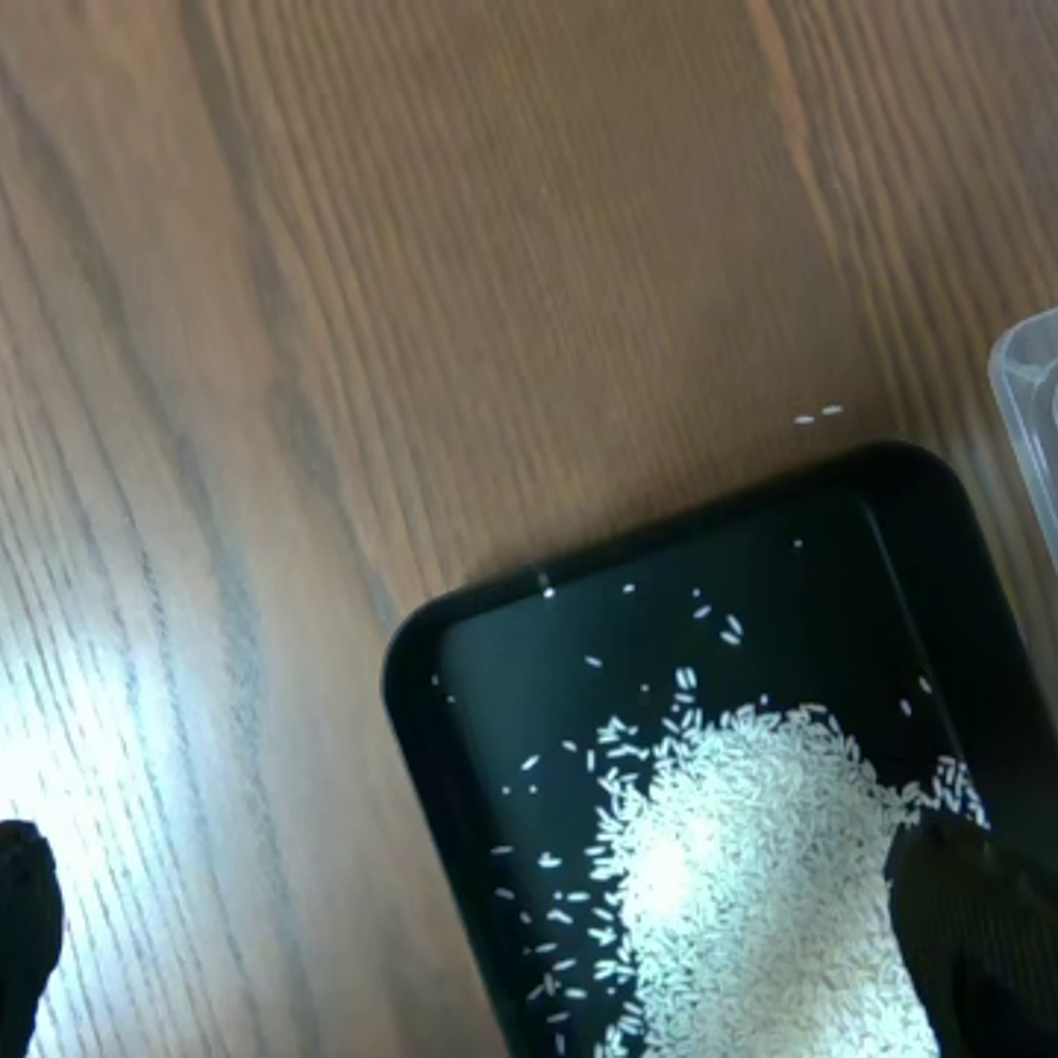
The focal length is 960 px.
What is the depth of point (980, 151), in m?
0.340
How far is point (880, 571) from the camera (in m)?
0.323
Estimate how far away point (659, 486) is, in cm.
32.4
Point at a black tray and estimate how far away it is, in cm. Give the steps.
Location: (465, 692)
Edge pixels: (458, 908), (1043, 701)
Size in the image = √((1043 - 458)² + (908 - 701)²) = 621 px
Actual size ≈ 19.2 cm
Depth = focal length × actual size / size in the image = 960 × 19.2 / 621 = 29.7 cm
